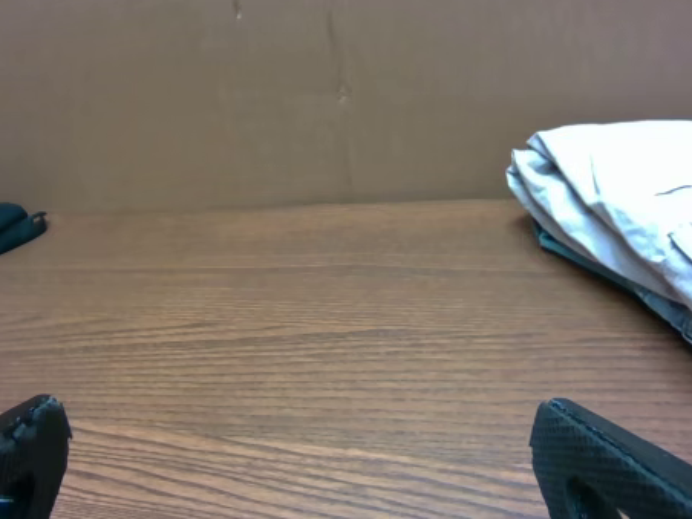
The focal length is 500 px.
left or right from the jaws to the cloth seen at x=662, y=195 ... Right
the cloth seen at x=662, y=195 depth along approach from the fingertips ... 254 mm
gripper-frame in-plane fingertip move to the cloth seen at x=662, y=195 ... Right: 250 mm / down: 41 mm
